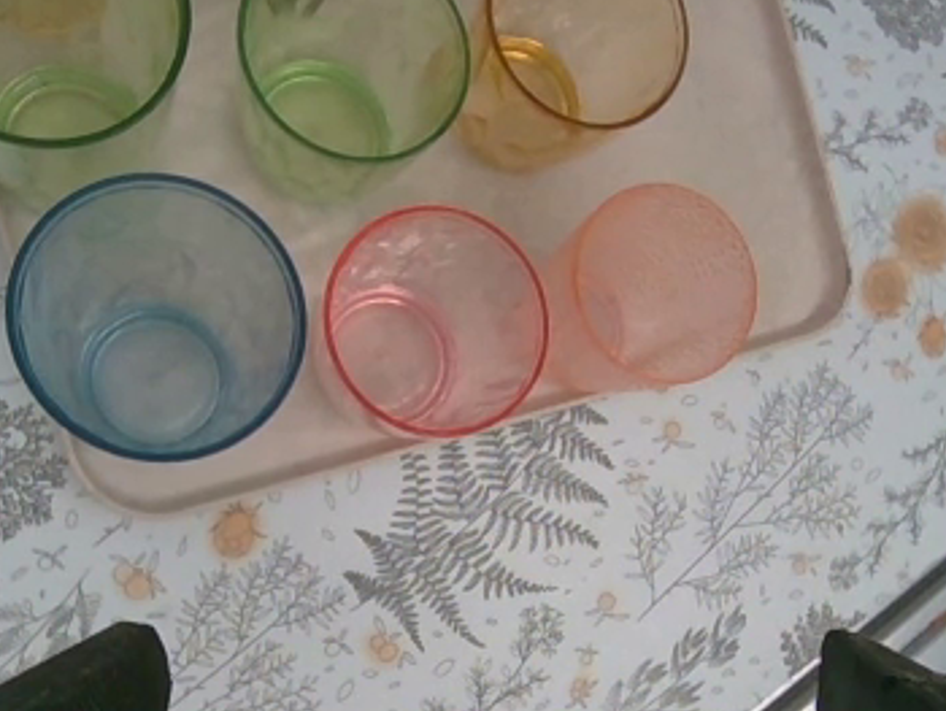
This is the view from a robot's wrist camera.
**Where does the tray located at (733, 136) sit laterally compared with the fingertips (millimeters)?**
right: 119

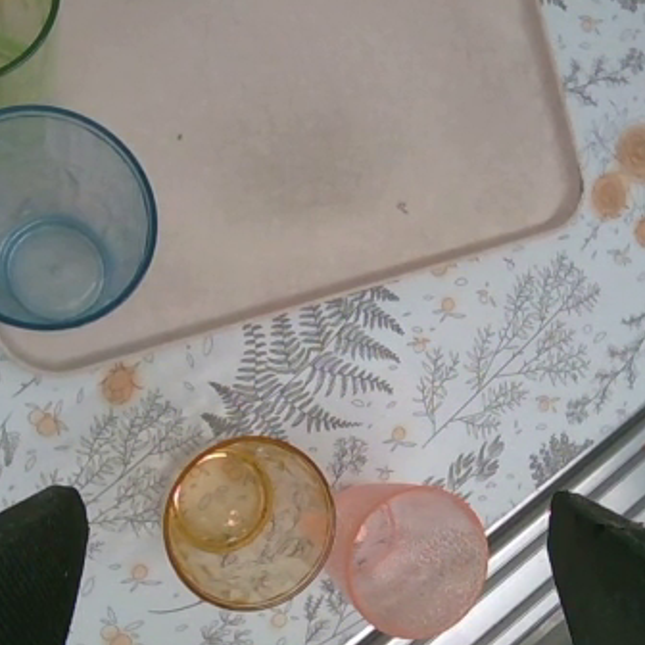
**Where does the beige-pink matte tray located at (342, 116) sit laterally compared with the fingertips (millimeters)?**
right: 16

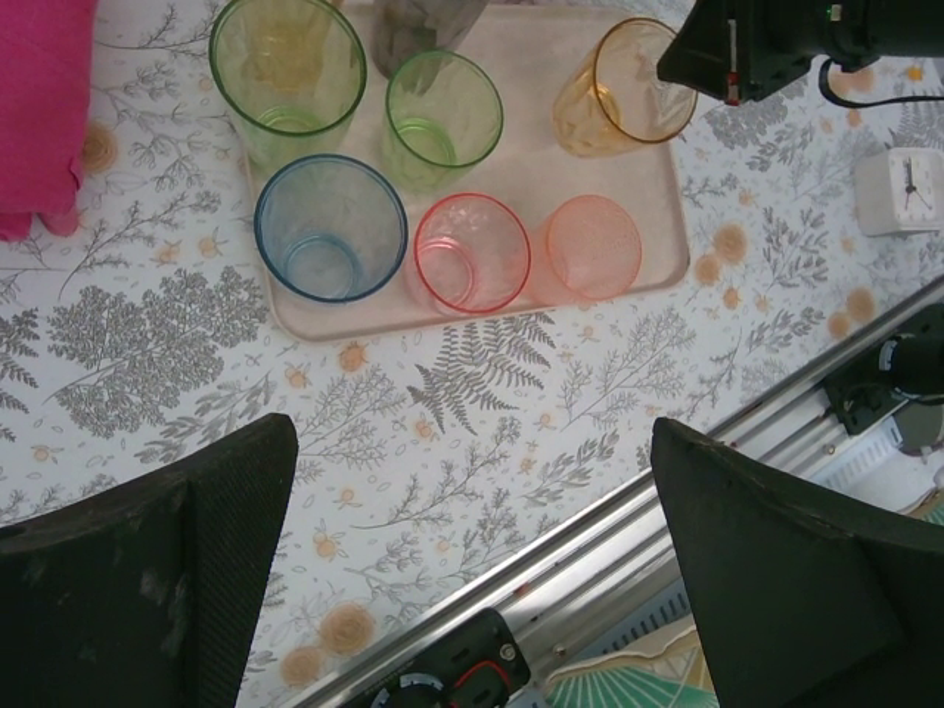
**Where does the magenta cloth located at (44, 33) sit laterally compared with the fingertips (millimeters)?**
left: 266

